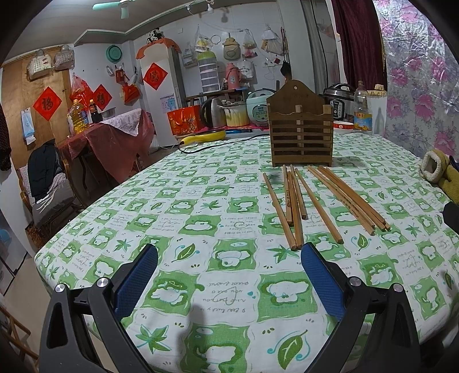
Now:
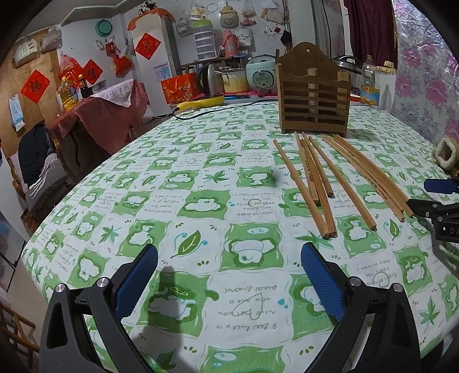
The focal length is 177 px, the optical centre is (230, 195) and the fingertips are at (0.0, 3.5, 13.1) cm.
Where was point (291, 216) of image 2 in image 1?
[267, 234]
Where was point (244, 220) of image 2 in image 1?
[229, 237]
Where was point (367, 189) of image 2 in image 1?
[341, 211]
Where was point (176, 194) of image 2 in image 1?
[178, 217]
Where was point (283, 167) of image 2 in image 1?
[267, 196]
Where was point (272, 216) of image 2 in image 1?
[252, 234]
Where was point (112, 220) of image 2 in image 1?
[124, 235]
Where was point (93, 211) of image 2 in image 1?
[108, 227]
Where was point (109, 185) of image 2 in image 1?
[122, 208]
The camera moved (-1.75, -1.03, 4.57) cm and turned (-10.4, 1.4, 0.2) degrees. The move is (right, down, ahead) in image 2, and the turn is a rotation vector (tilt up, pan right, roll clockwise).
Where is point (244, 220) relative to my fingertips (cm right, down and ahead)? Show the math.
Match in image 1: (229, 237)
Lens distortion: small
With the camera's turn undone = (229, 237) rotated by (10.4, -1.4, -0.2) degrees = (225, 204)
Parallax in x = 225 - 244 = -19 px
Pixels from centre = 225 - 230 = -5 px
Depth = (focal length × move right - pixels from centre × move ahead) / parallax = (177 × (-1.75) - (-5) × 4.57) / (-19) = (-309.75 - (-22.85)) / (-19) = -286.9 / (-19) = 15.1 cm
Right of the camera = (x - centre x) × depth / focal length = (244 - 230) × 15.1 / 177 = 1.2 cm
Down from the camera = (y - centre y) × depth / focal length = (220 - 195) × 15.1 / 177 = 2.1 cm
From the fingertips = (right, down, depth) - fingertips = (1.2, 2.1, 15.1) - (0.0, 3.5, 13.1) = (1.2, -1.4, 2.0) cm
Would closing now pinch that exact spot? no
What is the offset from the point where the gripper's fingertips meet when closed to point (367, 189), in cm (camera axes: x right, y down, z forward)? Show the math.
Match in image 1: (341, 211)
Lens distortion: too large to triangulate
Depth by eye ≈ 16.2 cm
Right of the camera ≈ 16.2 cm
Down from the camera ≈ -0.7 cm
From the fingertips = (right, down, depth) - fingertips = (16.2, -0.7, 16.2) - (0.0, 3.5, 13.1) = (16.2, -4.2, 3.1) cm
Would closing now pinch that exact spot? no
